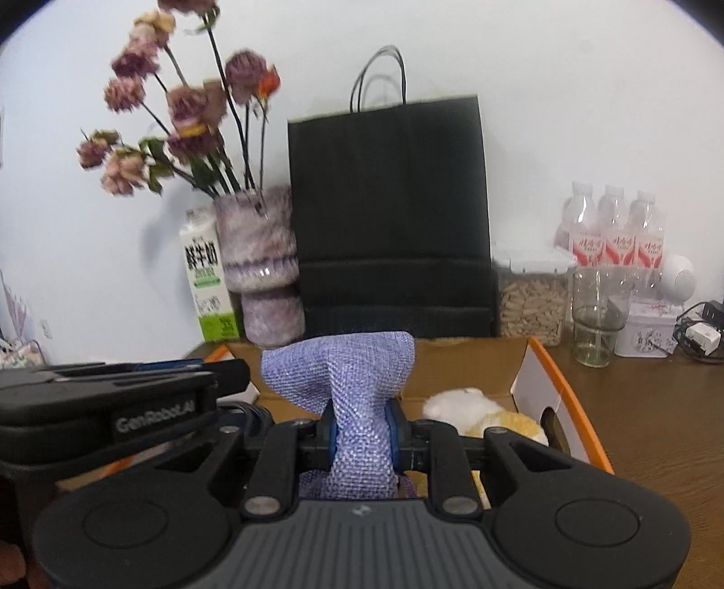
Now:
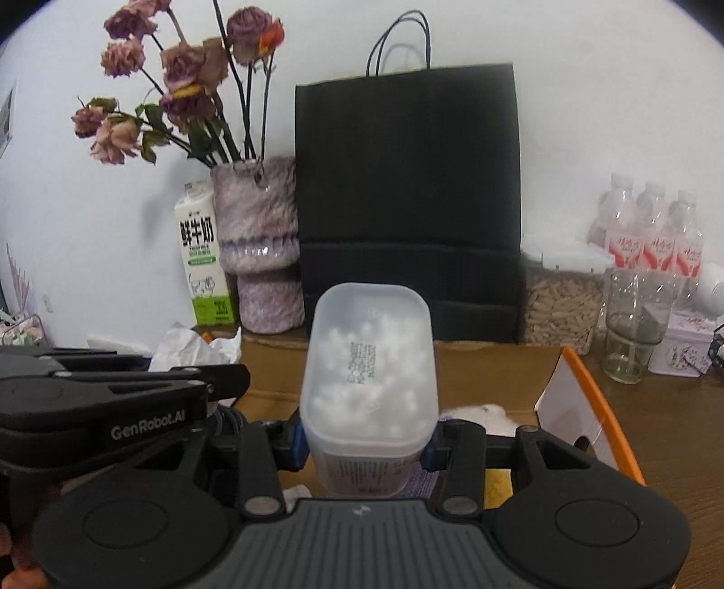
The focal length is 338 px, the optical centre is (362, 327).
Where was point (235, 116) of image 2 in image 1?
[235, 151]
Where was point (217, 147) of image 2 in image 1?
[218, 178]
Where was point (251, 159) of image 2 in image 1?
[251, 189]
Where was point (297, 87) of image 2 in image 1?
[290, 124]
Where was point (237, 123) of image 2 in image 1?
[237, 157]
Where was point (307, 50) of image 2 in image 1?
[294, 83]
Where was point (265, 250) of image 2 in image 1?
[267, 271]
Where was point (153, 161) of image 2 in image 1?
[159, 192]
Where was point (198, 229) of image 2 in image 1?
[202, 253]
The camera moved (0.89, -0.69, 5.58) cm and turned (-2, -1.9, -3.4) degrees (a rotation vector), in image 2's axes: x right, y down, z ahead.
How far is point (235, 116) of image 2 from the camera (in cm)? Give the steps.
Same point in image 1: (235, 151)
Lens distortion: too large to triangulate
Depth by eye ≈ 38.9 cm
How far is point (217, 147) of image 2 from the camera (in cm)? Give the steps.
Same point in image 1: (218, 178)
Lens distortion: too large to triangulate
Depth by eye ≈ 35.1 cm
